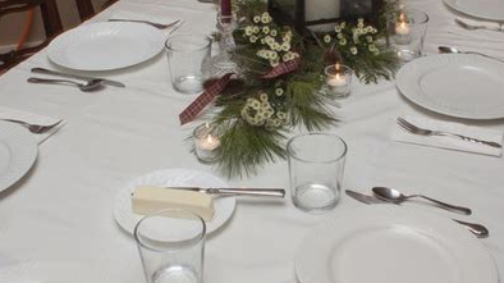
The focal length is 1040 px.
Input: quick q: the silver knife at pixel <380, 200> under 1 metre from the cam?
Output: nope
Input: How far back from the lens is the white dinner plate at pixel <395, 273> (m)?
Output: 1.43 metres
Input: Which has the lower depth value, the surface at <228, 163> or the surface at <303, 17>?
Output: the surface at <228, 163>
Input: Compute the depth of the surface at <288, 273> in camera coordinates. Report lengths in m.
Output: 1.46 metres
Input: what's the real distance the silver knife at pixel <380, 200> to the white dinner plate at pixel <395, 273>
Report lengths in m.
Output: 0.19 metres
Input: Looking at this photo, what's the depth of the surface at <246, 196> (m)?
Output: 1.62 metres
Input: Between the surface at <288, 273> and the surface at <228, 163>, how far is it (m)?
Output: 0.29 metres
